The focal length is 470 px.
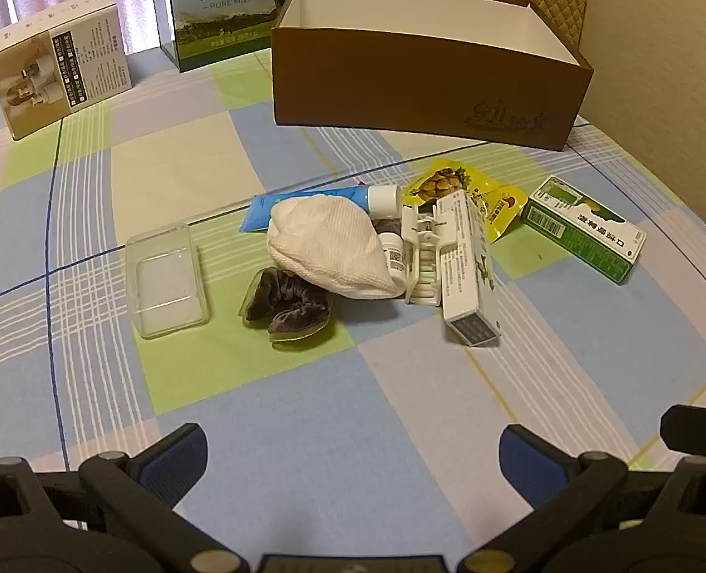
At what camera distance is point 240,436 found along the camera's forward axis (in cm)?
28.0

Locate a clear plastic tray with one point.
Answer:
(166,278)

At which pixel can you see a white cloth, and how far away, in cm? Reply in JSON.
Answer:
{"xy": [333, 253], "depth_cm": 30.6}

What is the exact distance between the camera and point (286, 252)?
29.8 centimetres

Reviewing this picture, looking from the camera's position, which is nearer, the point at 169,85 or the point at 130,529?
the point at 130,529

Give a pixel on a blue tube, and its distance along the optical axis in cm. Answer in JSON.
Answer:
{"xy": [356, 194], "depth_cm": 37.0}

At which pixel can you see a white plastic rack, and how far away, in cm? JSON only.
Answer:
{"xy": [423, 255], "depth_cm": 34.7}

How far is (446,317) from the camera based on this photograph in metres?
0.31

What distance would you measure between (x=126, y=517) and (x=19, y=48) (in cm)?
60.1

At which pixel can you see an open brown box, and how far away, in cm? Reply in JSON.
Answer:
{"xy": [429, 86], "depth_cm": 45.8}

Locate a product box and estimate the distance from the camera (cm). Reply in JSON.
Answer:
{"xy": [56, 63], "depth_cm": 45.7}

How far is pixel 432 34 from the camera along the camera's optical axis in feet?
2.06

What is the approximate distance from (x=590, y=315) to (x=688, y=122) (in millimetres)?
807

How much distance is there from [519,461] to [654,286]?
363 millimetres

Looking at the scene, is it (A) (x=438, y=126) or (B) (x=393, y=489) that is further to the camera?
(A) (x=438, y=126)

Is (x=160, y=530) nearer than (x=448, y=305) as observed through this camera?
Yes

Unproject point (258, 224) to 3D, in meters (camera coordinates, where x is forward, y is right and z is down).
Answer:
(0.401, -0.082, -0.054)

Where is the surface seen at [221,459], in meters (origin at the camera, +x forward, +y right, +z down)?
(0.270, -0.082, 0.107)

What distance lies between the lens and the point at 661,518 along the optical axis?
60 millimetres

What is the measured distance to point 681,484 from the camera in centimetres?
6.9

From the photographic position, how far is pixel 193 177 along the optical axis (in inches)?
17.40

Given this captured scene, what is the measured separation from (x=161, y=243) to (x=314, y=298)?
166 millimetres

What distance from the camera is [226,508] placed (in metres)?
0.25
